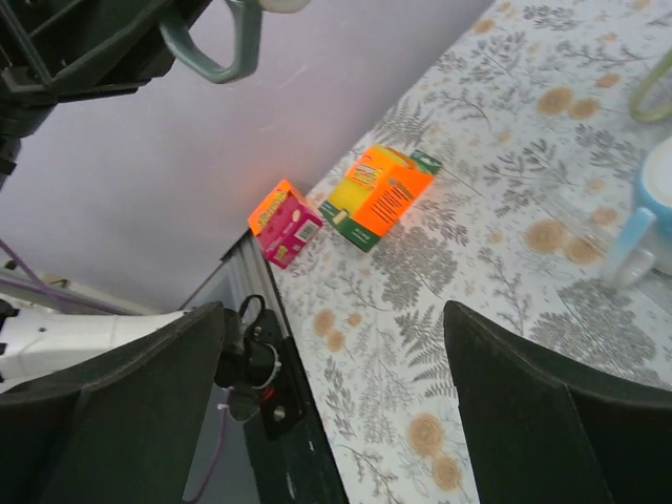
the mug at (x=643, y=246) along-axis offset from the fingertips (mm)	127
fingertip-to-mug at (x=643, y=246) lateral offset (mm; positive means right)	236
